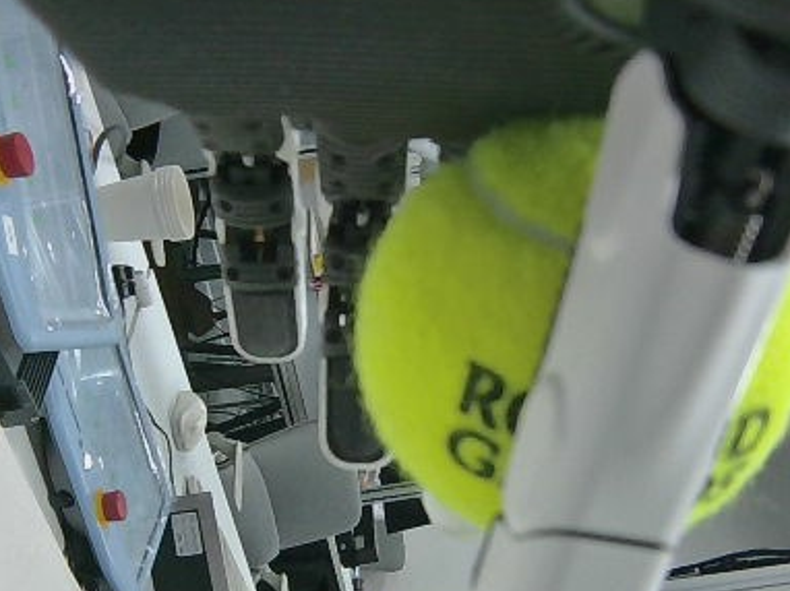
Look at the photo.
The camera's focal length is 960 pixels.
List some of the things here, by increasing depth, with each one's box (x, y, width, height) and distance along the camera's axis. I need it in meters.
1. red emergency stop button: [97, 490, 31, 33], 0.877 m
2. white cup: [99, 165, 95, 77], 1.005 m

